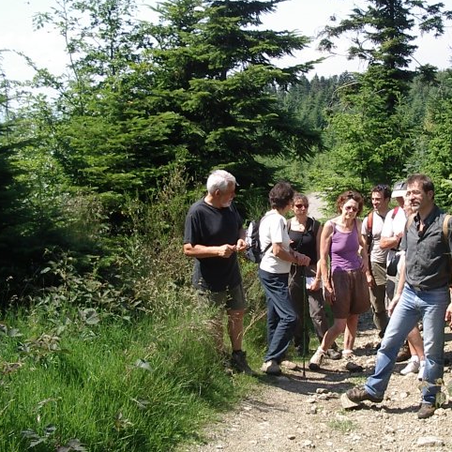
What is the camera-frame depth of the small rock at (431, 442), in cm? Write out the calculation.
Edge pixels: (416, 442), (444, 441)
Actual size parallel to the image plane ≈ 22.0 cm
Size in the image = √((444 - 416)² + (442 - 441)²) = 28 px
Focal length ≈ 610 px
Depth = focal length × actual size / size in the image = 610 × 22.0 / 28 = 479.3 cm
